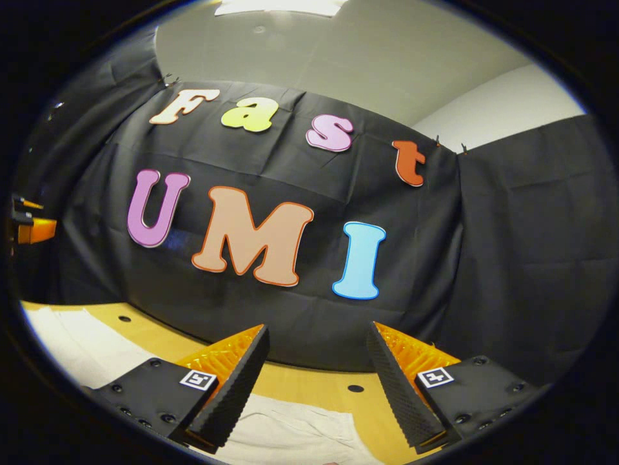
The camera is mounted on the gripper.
**For my depth test, please say which of the point at (x=399, y=95) and the point at (x=209, y=305) is the farther object. Answer in a sentence.**
Between the point at (x=399, y=95) and the point at (x=209, y=305), the object deeper in the scene is the point at (x=399, y=95).

**Report the depth value at the point at (x=438, y=337). In cm, please. Answer in a sentence.**
The distance between the lens and the point at (x=438, y=337) is 66.4 cm.

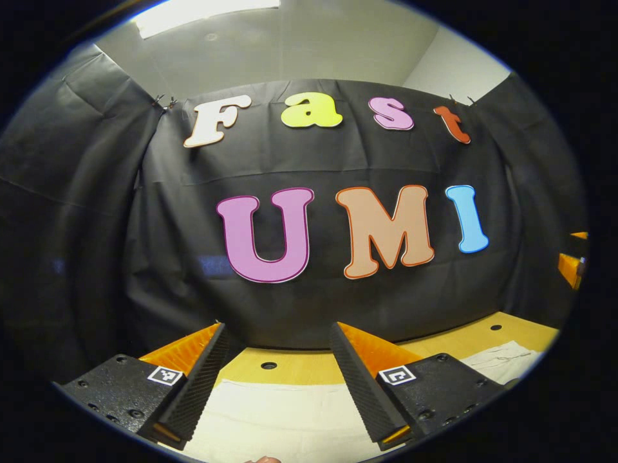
**Report the depth value at the point at (x=158, y=320). In cm, please. Answer in a sentence.**
The distance between the lens and the point at (x=158, y=320) is 54.5 cm.

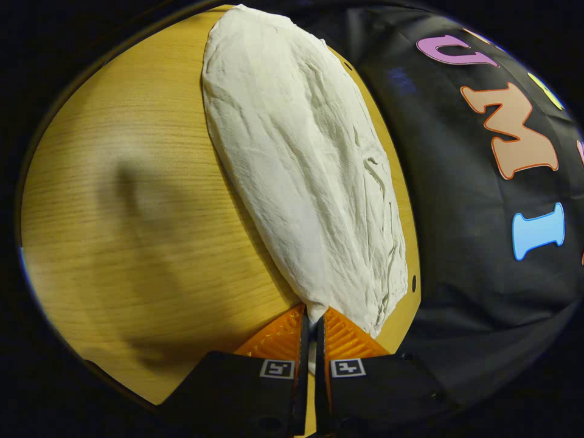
**Report the depth value at the point at (x=330, y=336). In cm, please. Answer in a sentence.**
The distance between the lens and the point at (x=330, y=336) is 8.6 cm.

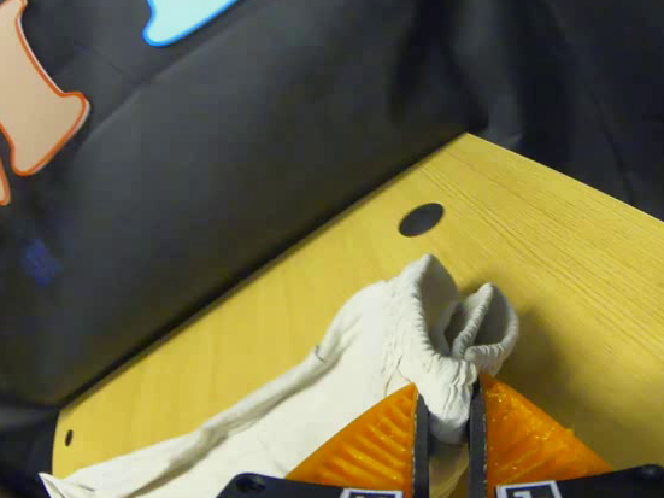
**Report the depth value at the point at (x=442, y=173). In cm, please. Answer in a sentence.**
The distance between the lens and the point at (x=442, y=173) is 47.2 cm.

